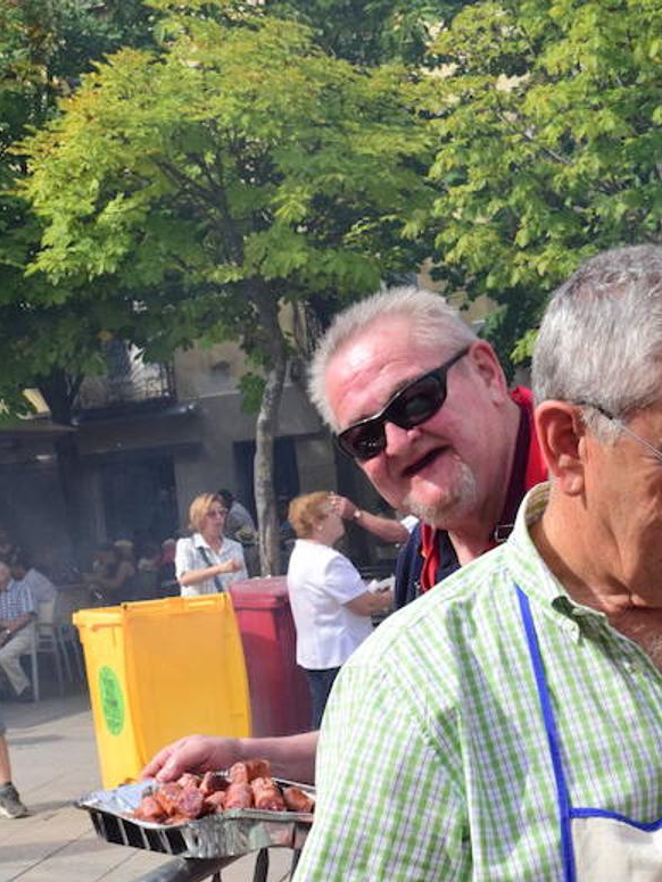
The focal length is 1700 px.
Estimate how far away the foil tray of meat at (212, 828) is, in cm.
279.9
